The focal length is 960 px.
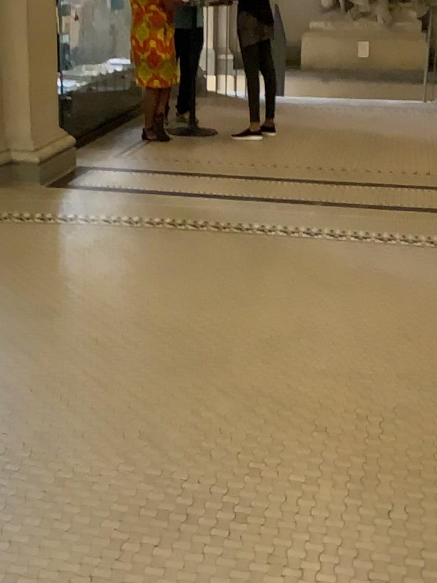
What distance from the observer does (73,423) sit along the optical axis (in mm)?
3022

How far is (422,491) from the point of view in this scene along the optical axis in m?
2.72

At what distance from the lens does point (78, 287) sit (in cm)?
422

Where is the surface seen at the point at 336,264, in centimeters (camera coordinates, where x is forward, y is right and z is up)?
(458, 55, 13)

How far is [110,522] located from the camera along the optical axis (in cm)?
251

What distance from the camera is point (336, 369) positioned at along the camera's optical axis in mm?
3475

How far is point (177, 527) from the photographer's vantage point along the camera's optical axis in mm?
2510

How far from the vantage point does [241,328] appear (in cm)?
382

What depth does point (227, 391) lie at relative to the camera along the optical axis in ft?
10.8

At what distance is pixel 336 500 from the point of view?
2661 mm
